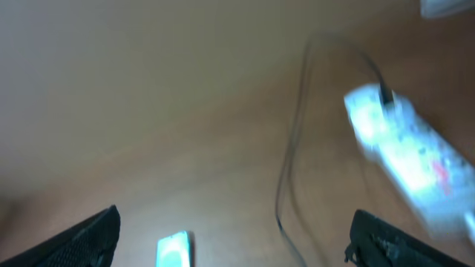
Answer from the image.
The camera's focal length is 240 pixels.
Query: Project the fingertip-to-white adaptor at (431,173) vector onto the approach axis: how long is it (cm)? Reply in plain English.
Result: The fingertips would come level with the white adaptor at (431,173) after a forward move of 15.2 centimetres.
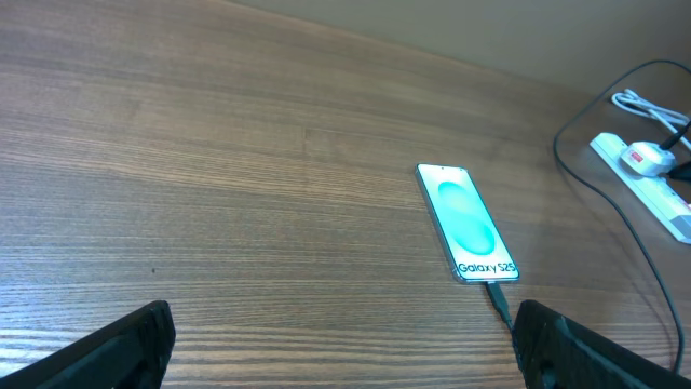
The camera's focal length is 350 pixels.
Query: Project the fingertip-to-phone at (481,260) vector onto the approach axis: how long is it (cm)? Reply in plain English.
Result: The fingertips would come level with the phone at (481,260) after a forward move of 19.7 centimetres.
